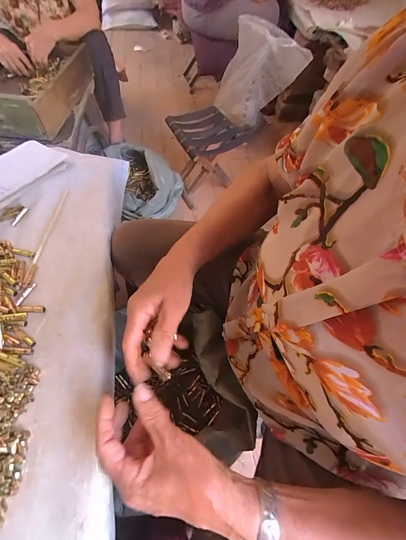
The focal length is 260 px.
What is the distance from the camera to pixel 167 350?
0.275 metres

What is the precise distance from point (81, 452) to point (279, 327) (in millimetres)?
262

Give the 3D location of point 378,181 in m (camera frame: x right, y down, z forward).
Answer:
(0.128, -0.064, 0.188)

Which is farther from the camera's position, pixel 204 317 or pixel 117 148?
pixel 117 148

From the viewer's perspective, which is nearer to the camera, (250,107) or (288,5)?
(250,107)

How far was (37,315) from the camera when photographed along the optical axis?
1.218ft

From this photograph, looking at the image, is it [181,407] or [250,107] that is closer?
[181,407]

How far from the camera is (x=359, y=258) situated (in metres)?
0.190

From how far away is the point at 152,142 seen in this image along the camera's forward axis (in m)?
1.424

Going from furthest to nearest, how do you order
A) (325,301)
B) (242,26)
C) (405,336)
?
(242,26)
(325,301)
(405,336)

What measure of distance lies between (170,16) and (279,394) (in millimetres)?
2798

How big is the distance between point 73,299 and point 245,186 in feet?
0.982

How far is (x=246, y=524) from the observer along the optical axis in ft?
0.683

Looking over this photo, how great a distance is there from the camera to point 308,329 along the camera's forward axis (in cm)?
21.1

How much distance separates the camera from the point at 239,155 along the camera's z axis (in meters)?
1.445

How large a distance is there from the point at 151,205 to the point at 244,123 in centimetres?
73.8

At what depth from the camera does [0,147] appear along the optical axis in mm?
796

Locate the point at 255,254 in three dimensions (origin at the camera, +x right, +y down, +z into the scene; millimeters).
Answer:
(82, -24, 402)

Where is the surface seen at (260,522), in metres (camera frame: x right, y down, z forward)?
(0.047, 0.206, 0.210)

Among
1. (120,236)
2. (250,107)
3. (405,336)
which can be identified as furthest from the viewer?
(250,107)

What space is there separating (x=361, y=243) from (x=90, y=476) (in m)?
0.353

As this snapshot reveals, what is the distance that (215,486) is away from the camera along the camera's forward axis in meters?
0.218

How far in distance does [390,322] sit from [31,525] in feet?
1.256
